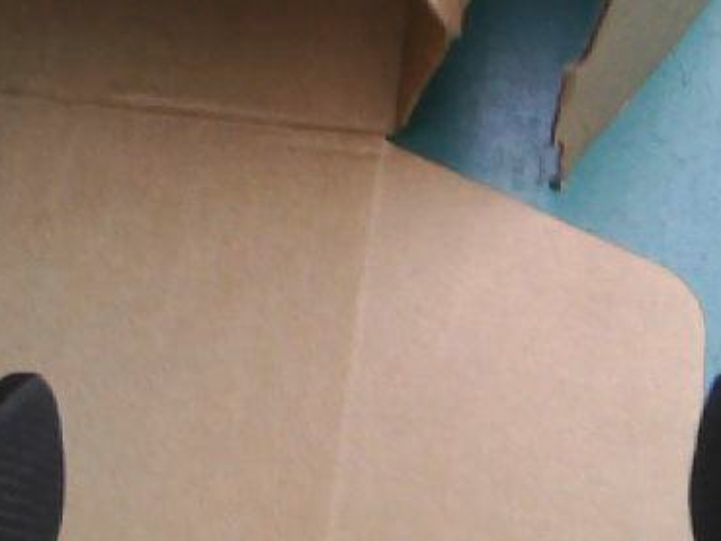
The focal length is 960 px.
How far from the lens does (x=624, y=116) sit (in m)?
0.289

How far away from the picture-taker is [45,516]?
0.119m

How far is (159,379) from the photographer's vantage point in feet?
0.967

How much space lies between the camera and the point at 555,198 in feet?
0.946

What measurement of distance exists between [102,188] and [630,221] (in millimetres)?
163

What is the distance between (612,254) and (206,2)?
0.497ft

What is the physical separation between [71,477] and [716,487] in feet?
0.722

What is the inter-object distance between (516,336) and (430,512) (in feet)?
0.181

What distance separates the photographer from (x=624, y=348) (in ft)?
0.918

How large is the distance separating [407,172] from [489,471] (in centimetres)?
9.1

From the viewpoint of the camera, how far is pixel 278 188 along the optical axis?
0.980 ft

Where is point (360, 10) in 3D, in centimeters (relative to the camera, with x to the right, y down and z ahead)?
(0.0, -8.3, 30.3)

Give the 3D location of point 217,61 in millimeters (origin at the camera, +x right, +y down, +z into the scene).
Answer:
(-46, -67, 306)

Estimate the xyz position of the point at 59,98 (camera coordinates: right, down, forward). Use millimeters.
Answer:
(-98, -56, 311)

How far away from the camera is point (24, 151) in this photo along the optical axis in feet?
1.016

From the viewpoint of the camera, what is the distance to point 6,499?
10.8 centimetres

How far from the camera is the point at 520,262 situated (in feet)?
0.942

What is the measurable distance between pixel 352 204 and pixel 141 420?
0.296 ft
